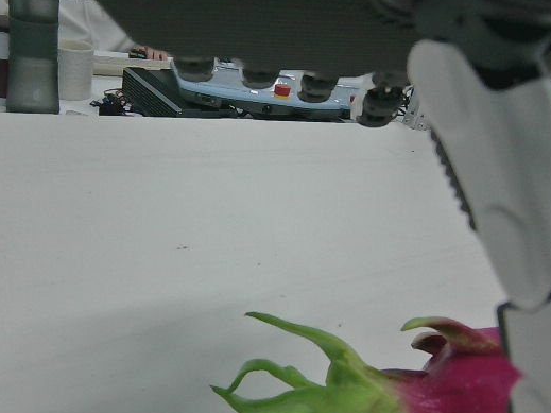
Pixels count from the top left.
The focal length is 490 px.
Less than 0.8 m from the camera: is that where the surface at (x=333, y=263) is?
yes
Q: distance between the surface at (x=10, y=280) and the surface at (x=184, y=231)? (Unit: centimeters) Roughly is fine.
Just about 15 cm.
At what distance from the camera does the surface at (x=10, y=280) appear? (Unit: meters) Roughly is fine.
Roughly 0.35 m.
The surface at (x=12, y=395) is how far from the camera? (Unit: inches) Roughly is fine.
Around 11 in.
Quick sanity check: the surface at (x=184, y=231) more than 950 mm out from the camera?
no
